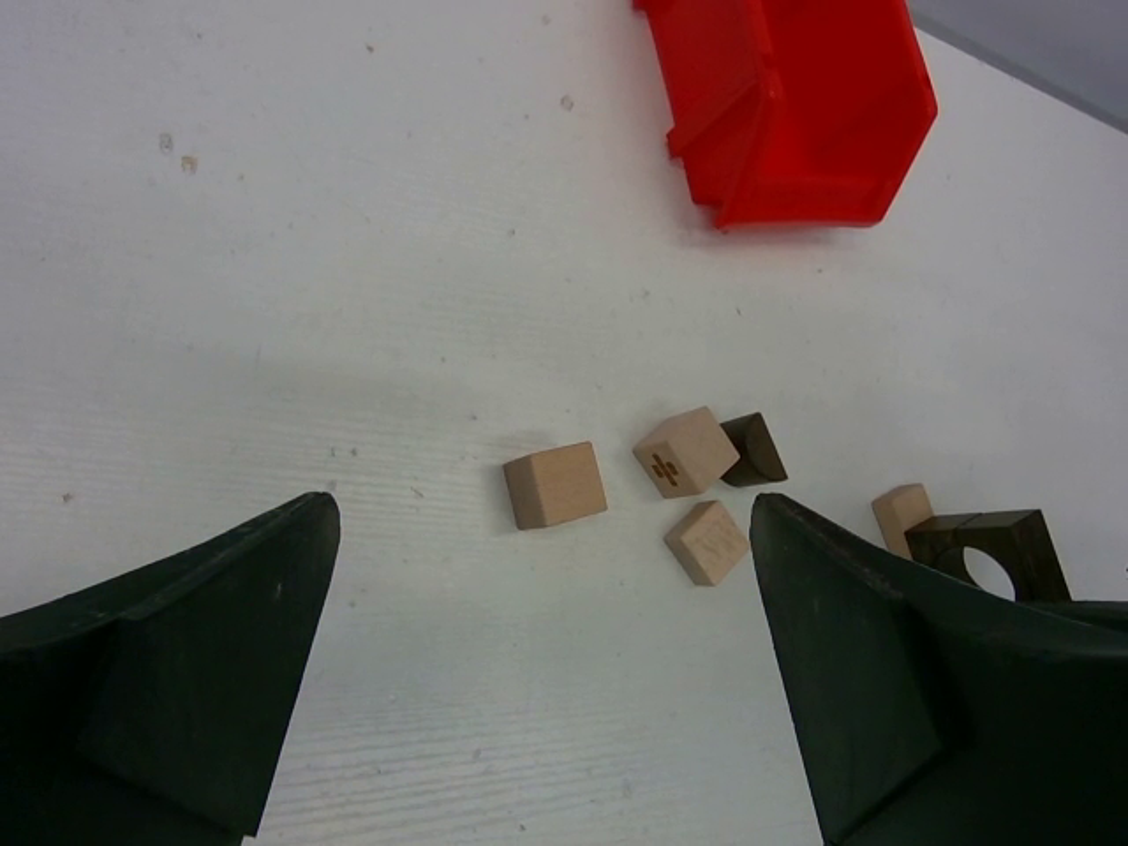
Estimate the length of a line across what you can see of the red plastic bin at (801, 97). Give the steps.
True size ≈ 13.7 cm
Edges: (674, 113), (936, 113)
Size in pixels = 936 - 674 = 262 px
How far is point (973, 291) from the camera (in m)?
0.486
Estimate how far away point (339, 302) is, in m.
0.282
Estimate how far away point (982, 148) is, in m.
0.524
